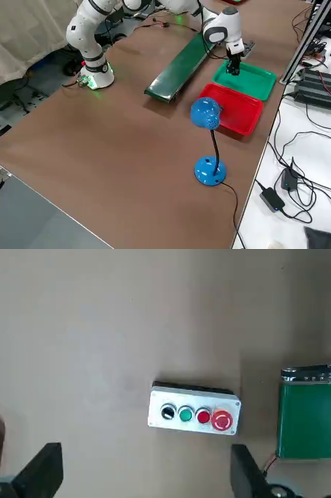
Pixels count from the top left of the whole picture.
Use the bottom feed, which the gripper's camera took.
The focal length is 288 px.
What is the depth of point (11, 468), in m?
0.63
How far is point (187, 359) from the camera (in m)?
0.59
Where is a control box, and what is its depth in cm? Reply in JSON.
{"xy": [193, 410], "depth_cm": 53.5}
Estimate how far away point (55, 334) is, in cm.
57.7
